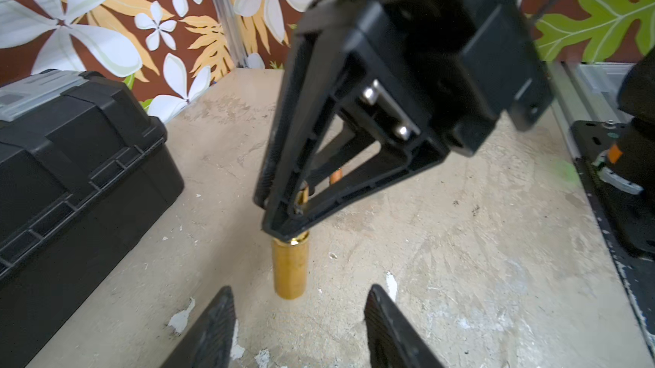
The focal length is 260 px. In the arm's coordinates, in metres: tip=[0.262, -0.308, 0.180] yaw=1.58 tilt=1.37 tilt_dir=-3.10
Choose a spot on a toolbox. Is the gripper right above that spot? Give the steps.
Toolbox: at (59, 182)
Where the gripper would land: below the picture
Error right in the picture: about -0.248 m
Error up in the picture: about 0.137 m
Picture right, in the arm's axes = (cos(yaw), sin(yaw)) = (cos(1.58), sin(1.58)) = (-0.009, 1.000)
Picture up, in the arm's axes = (-sin(yaw), cos(yaw)) = (-1.000, -0.009)
Move = error right * picture right + error up * picture up = -0.248 * (-0.009, 1.000) + 0.137 * (-1.000, -0.009) = (-0.135, -0.249) m
Target = tip + move = (0.262, -0.308) + (-0.135, -0.249) = (0.127, -0.557) m
Length of the move = sqrt((-0.135)^2 + (-0.249)^2) = 0.283 m
Lined up (within 0.02 m)? 0.283 >= 0.02, so no
